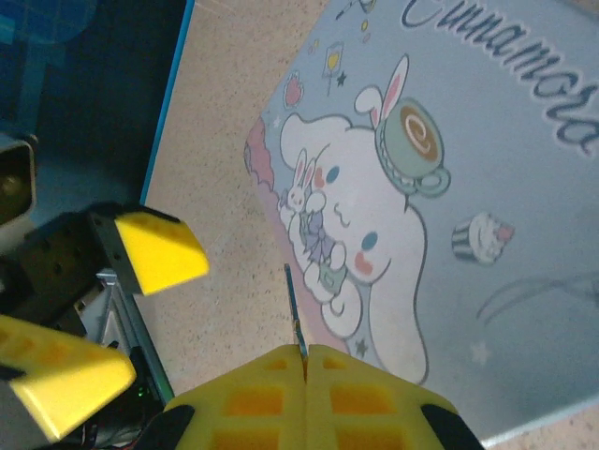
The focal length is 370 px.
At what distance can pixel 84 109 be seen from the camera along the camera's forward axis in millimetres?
595

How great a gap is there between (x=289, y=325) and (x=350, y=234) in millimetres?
158

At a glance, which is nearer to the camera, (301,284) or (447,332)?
(447,332)

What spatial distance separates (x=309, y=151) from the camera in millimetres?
164

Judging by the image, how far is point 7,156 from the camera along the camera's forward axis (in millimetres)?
165

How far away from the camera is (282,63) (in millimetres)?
336

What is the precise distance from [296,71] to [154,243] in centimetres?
13.2

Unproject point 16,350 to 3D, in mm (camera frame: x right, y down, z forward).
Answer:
(-113, 48, 143)

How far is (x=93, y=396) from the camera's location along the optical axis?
148mm

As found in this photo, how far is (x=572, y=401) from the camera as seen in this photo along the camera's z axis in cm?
7.9

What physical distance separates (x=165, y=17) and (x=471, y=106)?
666 mm

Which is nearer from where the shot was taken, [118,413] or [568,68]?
[568,68]

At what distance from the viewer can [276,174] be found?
18.2cm

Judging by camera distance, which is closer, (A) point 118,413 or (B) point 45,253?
(B) point 45,253

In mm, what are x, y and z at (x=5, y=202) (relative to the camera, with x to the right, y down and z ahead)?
(-142, -12, 174)

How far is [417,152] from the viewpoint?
0.388ft

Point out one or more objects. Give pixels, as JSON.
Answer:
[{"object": "key", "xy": [293, 300]}]

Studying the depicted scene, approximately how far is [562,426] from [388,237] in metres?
0.10
